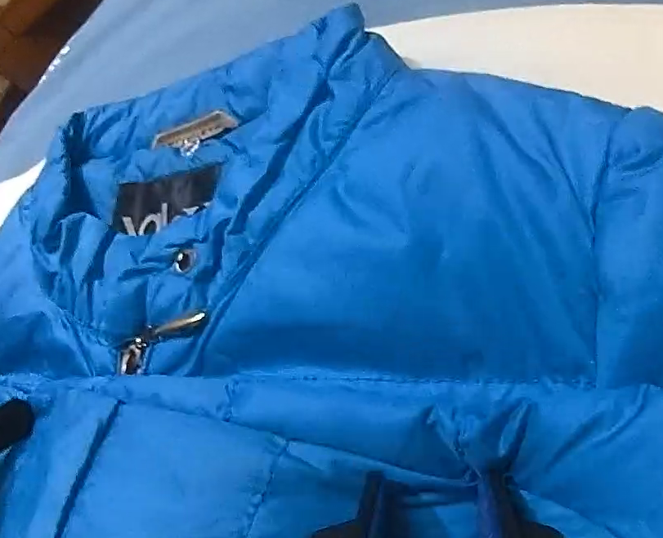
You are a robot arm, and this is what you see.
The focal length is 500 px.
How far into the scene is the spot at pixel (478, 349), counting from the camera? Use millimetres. 118 mm.
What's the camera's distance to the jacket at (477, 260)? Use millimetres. 119 mm.
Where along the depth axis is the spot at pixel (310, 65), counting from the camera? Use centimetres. 17.8 cm.
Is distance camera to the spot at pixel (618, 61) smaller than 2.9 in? No.
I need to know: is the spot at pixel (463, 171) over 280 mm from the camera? No.
